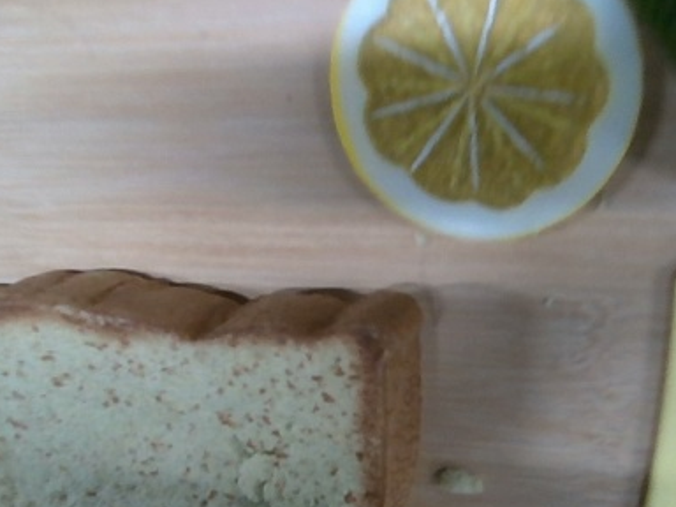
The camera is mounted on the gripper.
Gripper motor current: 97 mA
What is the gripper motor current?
97 mA

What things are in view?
Bread slice, lemon slice, wooden surface

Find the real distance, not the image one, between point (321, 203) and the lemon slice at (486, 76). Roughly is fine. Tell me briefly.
They're about 4 cm apart.

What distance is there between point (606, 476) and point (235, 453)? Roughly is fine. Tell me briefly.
Straight line: 8 cm.

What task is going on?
Unclear, perhaps handling play food

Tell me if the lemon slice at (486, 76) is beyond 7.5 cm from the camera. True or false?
True

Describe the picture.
A slice of bread with a brown crust and what looks like a fake lemon slice lie on a light wooden surface, with bits of green and yellow at the right edge.

